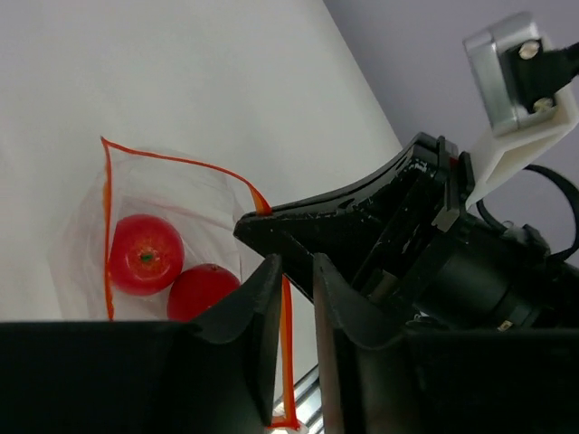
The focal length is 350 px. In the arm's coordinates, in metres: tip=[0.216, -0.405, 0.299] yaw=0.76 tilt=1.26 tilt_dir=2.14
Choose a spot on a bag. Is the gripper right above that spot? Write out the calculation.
Bag: at (181, 209)
Where the gripper would land: (179, 305)
Gap right in the picture ≈ -0.001 m
Gap up in the picture ≈ 0.112 m
Picture right, in the arm's axes = (cos(yaw), sin(yaw)) = (cos(0.76), sin(0.76)) = (0.725, 0.689)
Picture up, in the arm's axes = (-sin(yaw), cos(yaw)) = (-0.689, 0.725)
Move = gap right × picture right + gap up × picture up = -0.001 × (0.725, 0.689) + 0.112 × (-0.689, 0.725) = (-0.078, 0.081) m
Target = tip + move = (0.216, -0.405) + (-0.078, 0.081) = (0.138, -0.324) m
Length of the move = √((-0.078)² + 0.081²) = 0.112 m
Lined up (within 0.02 m)? 0.112 ≥ 0.02, so no
